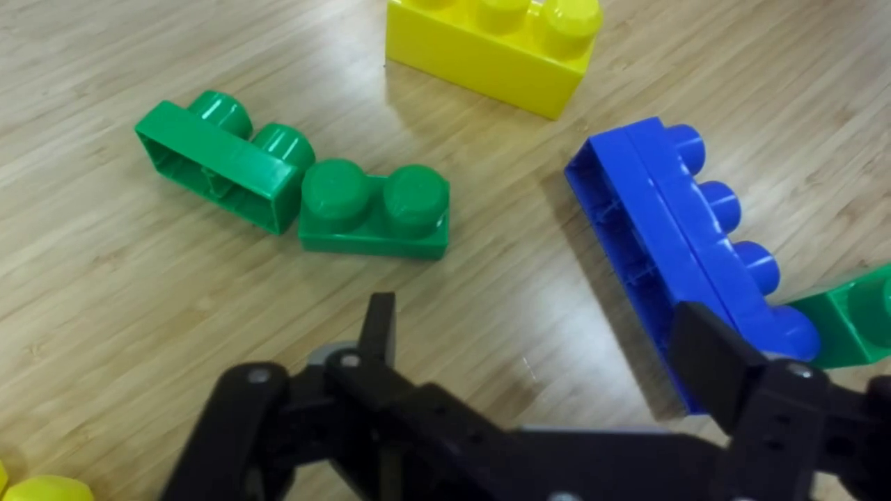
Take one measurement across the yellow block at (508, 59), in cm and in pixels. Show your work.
True span ≈ 9.9 cm
Edges: (387, 59), (589, 59)
Apparent span = 589 − 387 = 202 px
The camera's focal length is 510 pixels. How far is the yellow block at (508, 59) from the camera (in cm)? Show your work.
Distance = focal length × true span / apparent span = 510 × 9.9 / 202 = 25.0 cm
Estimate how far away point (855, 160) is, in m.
0.278
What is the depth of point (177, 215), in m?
0.219
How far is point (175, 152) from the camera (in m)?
0.218
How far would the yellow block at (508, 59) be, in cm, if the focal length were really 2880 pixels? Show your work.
Distance = focal length × true span / apparent span = 2880 × 9.9 / 202 = 141.1 cm
